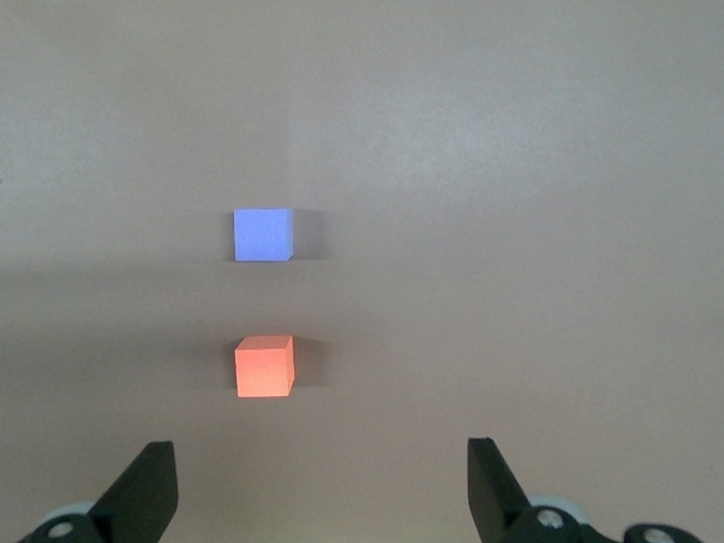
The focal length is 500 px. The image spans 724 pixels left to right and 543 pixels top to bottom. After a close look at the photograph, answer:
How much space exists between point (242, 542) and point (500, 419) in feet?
1.33

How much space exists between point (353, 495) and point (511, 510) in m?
0.63

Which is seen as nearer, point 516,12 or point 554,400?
point 516,12

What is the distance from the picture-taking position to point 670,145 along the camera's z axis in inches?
24.02

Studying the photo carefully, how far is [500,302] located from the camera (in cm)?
64.4

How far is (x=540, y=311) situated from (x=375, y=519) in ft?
1.21

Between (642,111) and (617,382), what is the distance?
34.9 cm

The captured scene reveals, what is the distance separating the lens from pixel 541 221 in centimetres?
62.6

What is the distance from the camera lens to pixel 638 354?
65.4 centimetres

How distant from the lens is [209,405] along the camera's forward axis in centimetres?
66.9

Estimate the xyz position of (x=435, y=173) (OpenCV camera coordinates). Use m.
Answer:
(0.091, -0.123, 0.617)

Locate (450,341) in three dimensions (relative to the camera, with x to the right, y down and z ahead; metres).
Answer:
(0.116, 0.092, 0.653)

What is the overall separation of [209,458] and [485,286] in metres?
0.44

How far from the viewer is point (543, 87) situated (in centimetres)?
59.9

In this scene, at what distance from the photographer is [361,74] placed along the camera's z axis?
0.60 metres

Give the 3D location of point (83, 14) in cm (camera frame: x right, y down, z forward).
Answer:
(-33.7, -31.2, 58.7)

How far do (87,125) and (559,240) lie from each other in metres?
0.61

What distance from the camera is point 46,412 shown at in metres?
0.67

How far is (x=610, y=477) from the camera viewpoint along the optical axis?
0.68 m

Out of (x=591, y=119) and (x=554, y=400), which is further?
(x=554, y=400)
